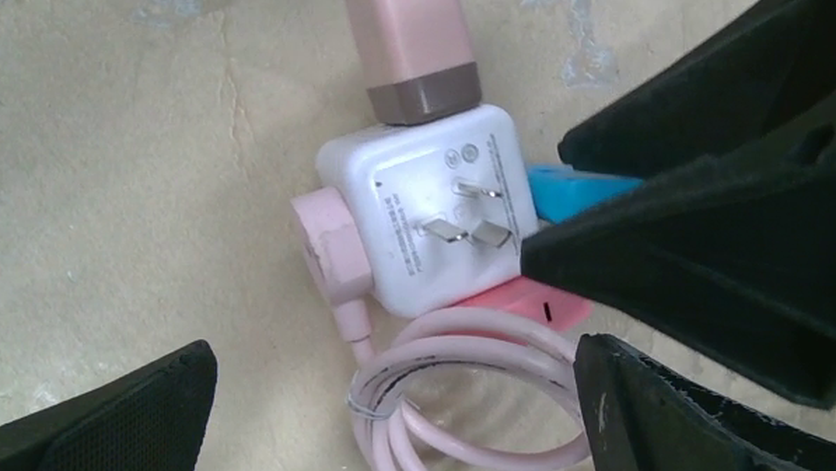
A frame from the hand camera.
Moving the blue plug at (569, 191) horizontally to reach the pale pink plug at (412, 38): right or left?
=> Left
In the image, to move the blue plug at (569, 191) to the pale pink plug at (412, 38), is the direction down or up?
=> Up
